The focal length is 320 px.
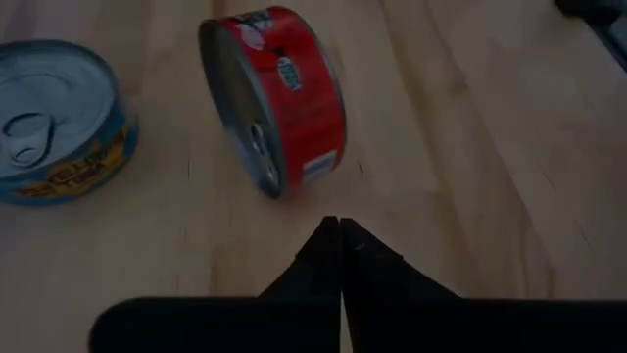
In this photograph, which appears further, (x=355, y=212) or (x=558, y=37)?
(x=558, y=37)

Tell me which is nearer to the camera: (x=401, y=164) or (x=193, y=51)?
(x=401, y=164)

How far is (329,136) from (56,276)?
145 mm

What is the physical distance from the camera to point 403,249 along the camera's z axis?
173mm

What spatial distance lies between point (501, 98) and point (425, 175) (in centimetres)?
9.7

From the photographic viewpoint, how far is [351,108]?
21.4cm

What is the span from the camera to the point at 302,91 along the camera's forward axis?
12.4cm

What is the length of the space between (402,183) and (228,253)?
0.11m

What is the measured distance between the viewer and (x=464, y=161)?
0.20m

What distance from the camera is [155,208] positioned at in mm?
170

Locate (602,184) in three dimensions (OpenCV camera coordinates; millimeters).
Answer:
(188, 3, 206)

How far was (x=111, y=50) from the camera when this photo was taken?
216 millimetres

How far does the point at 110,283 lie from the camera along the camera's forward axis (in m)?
0.15

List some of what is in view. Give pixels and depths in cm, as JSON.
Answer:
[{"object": "blue-labelled can", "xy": [54, 118], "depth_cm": 15.4}, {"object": "red can", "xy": [279, 98], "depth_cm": 12.0}]

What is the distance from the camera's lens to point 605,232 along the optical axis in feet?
0.62

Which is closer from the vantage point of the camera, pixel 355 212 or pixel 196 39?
pixel 355 212

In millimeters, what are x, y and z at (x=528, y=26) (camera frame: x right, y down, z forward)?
(186, -134, 275)

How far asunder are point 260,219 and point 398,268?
0.373ft
